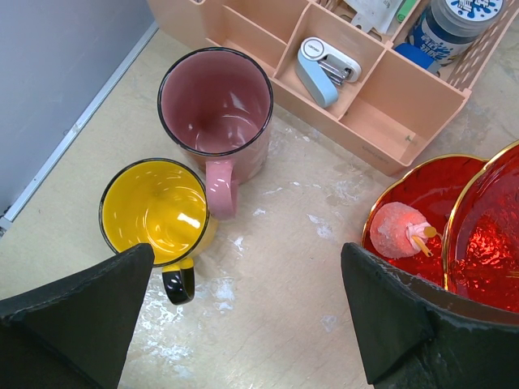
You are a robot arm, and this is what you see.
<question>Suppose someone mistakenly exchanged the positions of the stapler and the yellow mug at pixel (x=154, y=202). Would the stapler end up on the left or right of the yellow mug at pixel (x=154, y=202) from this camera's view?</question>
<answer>Left</answer>
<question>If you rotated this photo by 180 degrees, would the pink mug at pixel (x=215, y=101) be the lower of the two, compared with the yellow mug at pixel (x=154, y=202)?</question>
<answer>Yes</answer>
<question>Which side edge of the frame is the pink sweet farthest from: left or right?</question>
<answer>Left</answer>
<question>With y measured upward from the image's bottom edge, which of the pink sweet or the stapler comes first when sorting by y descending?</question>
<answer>The stapler</answer>
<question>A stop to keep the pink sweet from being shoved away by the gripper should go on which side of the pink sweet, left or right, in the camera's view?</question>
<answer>Right</answer>
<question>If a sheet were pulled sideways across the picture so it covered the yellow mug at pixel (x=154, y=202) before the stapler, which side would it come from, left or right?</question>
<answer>Left</answer>
